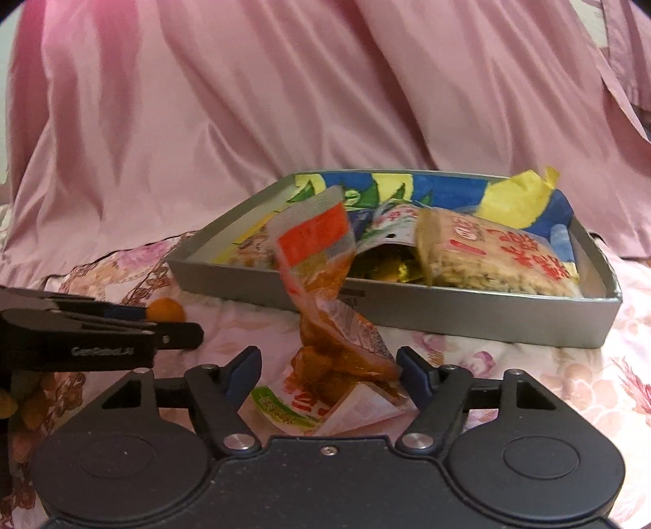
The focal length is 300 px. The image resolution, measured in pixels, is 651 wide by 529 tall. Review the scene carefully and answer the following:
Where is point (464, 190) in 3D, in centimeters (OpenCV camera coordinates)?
(16.4, -11.0, 33.5)

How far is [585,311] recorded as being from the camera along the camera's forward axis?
119 millimetres

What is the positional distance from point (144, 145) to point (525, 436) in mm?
610

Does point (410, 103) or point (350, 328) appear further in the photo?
point (410, 103)

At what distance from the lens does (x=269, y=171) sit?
0.450 m

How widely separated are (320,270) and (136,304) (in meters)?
0.231

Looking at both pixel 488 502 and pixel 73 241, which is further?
pixel 73 241

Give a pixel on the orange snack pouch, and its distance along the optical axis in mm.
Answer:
(325, 304), 117 mm

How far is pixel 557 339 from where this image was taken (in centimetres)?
13.5

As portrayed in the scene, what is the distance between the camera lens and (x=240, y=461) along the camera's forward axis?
0.163 ft

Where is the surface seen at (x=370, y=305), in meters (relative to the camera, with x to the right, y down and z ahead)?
(0.024, 0.014, 0.178)

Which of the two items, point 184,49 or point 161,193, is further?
point 161,193

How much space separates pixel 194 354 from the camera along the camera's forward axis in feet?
0.626

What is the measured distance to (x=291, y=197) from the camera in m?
0.426

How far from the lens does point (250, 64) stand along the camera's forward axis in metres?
0.344

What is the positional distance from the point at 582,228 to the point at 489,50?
0.905 feet

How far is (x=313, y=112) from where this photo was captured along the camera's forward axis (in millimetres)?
397
